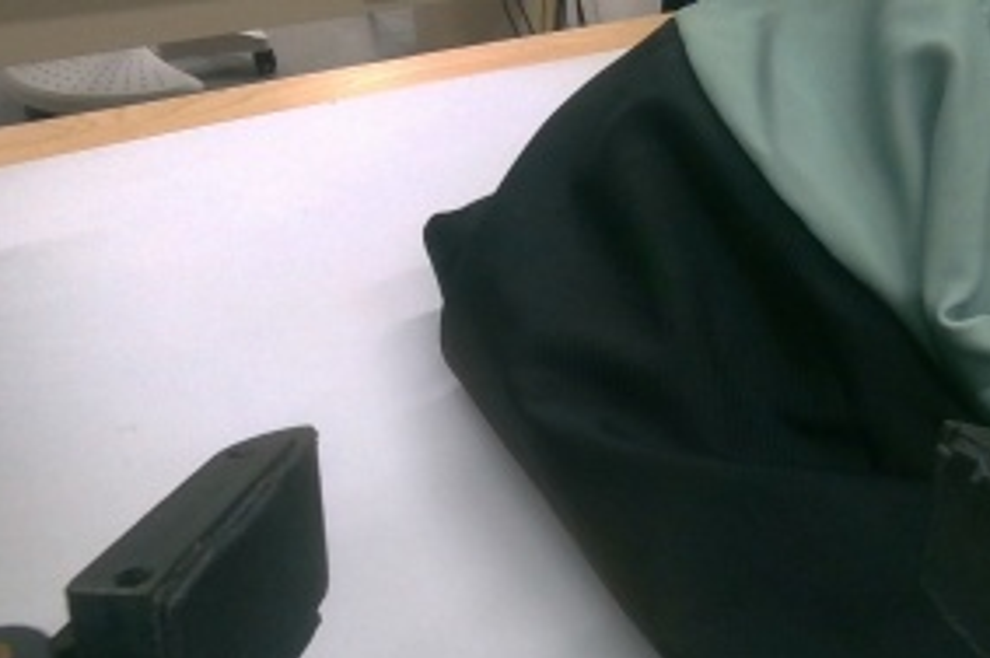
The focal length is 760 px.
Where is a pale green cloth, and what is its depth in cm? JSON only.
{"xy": [893, 99], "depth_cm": 17.5}
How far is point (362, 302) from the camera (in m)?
0.265
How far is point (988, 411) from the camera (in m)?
0.172
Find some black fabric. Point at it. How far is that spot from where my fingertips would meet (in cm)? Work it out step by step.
Where the fingertips would meet: at (609, 470), depth ≈ 11.4 cm
Black fabric: at (715, 397), depth ≈ 18.8 cm
Forward = object depth − fingertip depth = 18.8 − 11.4 = 7.4 cm
Right of the fingertips ≈ 3.3 cm
Down from the fingertips ≈ -1.3 cm
Straight-line distance = √(forward² + right² + down²) = √(7.4² + 3.3² + (-1.3)²) = 8.2 cm
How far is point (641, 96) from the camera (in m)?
0.194
